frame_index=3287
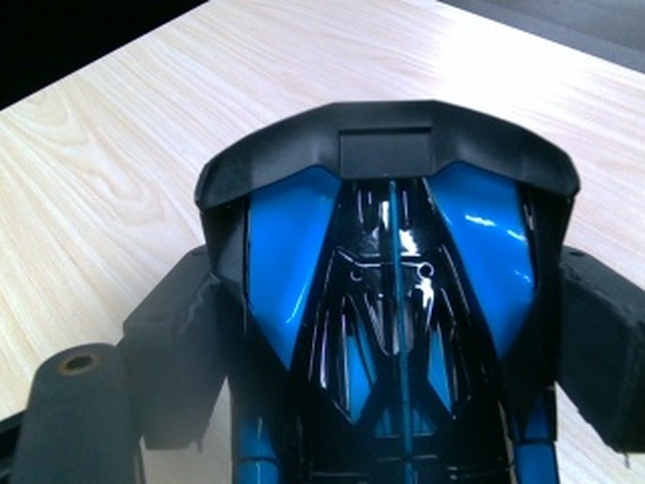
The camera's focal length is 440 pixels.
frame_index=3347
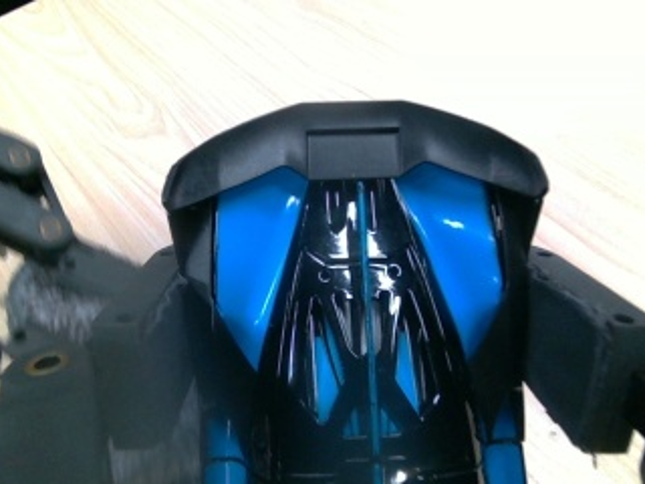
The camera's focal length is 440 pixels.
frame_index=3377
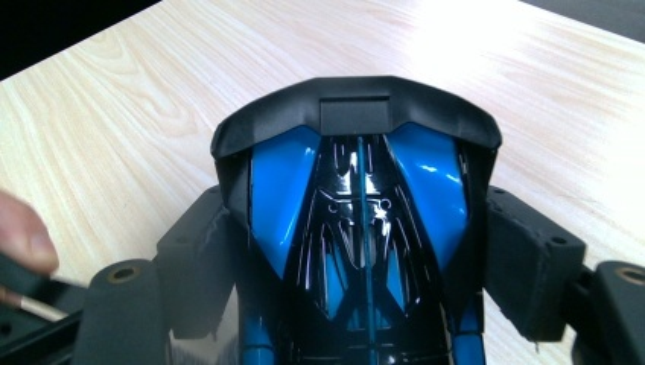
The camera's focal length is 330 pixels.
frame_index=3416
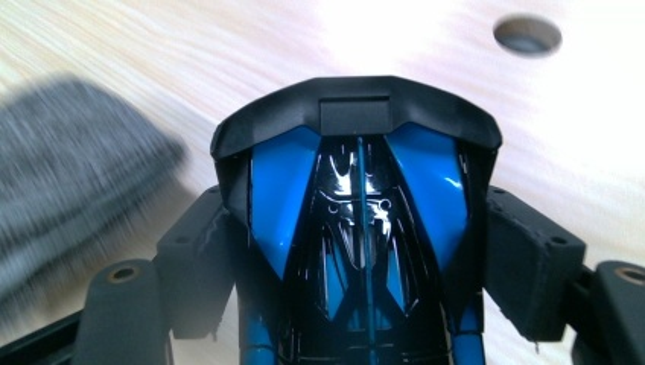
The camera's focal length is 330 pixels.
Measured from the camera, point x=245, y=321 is 8 cm away.
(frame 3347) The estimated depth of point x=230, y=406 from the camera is 8 cm.
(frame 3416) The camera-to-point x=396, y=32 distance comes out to 28 cm.
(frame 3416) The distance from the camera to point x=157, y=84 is 28 cm.
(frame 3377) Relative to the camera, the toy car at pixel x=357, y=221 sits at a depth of 8 cm.
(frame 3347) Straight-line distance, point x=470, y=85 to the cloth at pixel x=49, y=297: 27 cm.
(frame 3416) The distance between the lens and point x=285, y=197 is 8 cm.
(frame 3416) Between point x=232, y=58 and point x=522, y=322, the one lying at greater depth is point x=232, y=58.
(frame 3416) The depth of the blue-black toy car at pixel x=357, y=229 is 8 cm.
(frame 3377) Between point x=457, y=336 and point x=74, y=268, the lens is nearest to point x=457, y=336.
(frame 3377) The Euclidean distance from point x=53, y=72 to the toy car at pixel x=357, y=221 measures 44 cm.
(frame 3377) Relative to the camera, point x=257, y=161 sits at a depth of 8 cm.
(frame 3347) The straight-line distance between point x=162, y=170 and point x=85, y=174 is 5 cm.
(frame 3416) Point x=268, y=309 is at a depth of 8 cm.
